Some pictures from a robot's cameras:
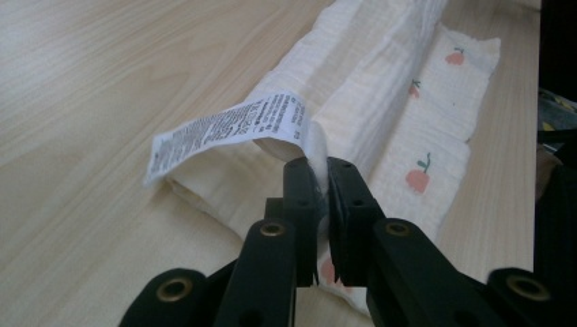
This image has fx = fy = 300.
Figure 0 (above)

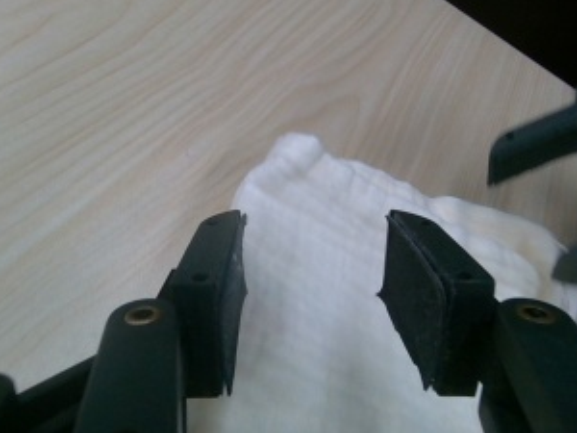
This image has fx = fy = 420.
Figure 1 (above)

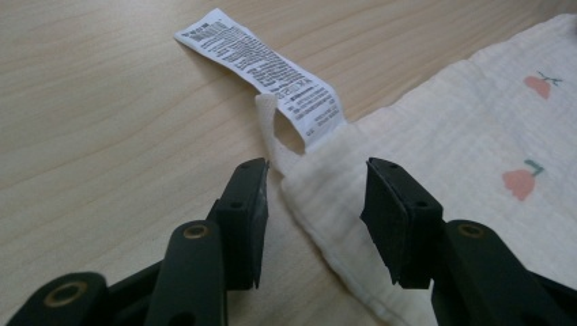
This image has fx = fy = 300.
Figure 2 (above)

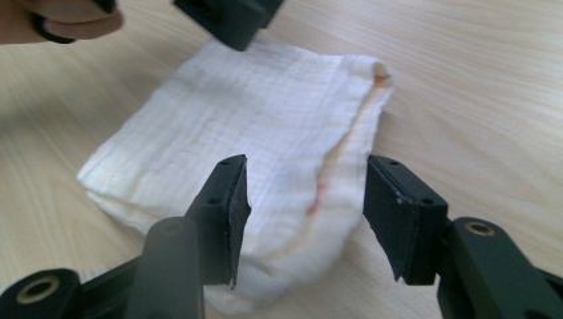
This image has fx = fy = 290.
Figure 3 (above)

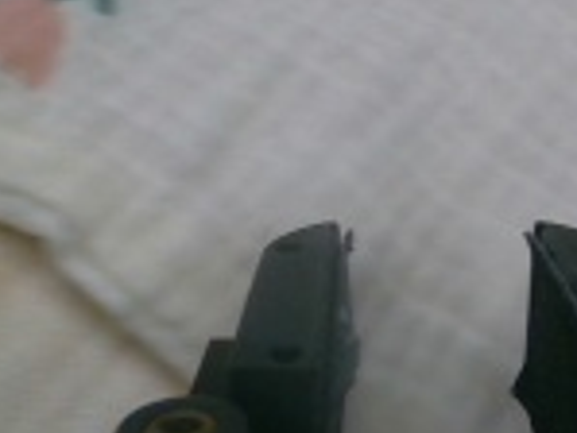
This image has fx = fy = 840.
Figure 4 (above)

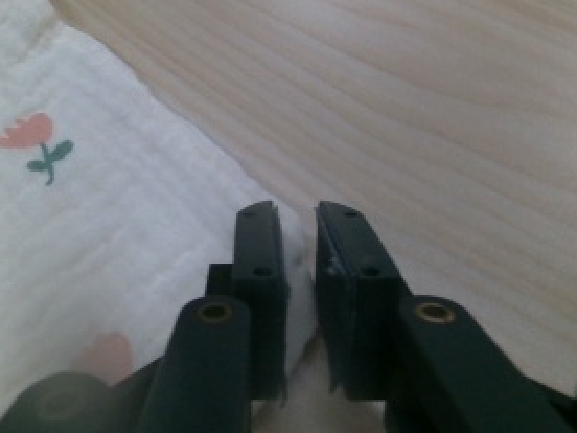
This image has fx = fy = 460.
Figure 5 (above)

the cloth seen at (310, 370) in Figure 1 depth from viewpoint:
15.1 cm
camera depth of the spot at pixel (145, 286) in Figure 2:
6.2 cm
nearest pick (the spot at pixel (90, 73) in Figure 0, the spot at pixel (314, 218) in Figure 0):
the spot at pixel (314, 218) in Figure 0
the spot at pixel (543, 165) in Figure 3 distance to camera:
14.6 cm
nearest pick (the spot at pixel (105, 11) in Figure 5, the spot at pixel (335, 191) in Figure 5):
the spot at pixel (335, 191) in Figure 5
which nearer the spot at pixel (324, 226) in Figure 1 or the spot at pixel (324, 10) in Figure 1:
the spot at pixel (324, 226) in Figure 1
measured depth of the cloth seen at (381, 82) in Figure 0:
19.4 cm
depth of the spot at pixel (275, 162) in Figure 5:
12.7 cm
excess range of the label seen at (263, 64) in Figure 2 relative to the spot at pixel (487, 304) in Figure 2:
10.0 cm
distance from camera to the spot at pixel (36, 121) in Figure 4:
12.6 cm
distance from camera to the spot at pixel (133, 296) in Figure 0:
12.4 cm
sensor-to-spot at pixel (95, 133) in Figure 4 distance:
12.6 cm
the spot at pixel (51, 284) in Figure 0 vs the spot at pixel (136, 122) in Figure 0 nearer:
the spot at pixel (51, 284) in Figure 0
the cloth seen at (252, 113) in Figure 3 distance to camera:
17.0 cm
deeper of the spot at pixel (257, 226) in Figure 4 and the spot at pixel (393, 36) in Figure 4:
the spot at pixel (393, 36) in Figure 4
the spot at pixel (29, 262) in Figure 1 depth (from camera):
13.5 cm
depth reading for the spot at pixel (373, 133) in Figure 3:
15.2 cm
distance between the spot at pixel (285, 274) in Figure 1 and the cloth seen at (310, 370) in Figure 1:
3.7 cm
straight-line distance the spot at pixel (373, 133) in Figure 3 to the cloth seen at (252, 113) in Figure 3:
6.9 cm
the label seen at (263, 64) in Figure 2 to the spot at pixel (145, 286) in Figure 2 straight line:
11.6 cm
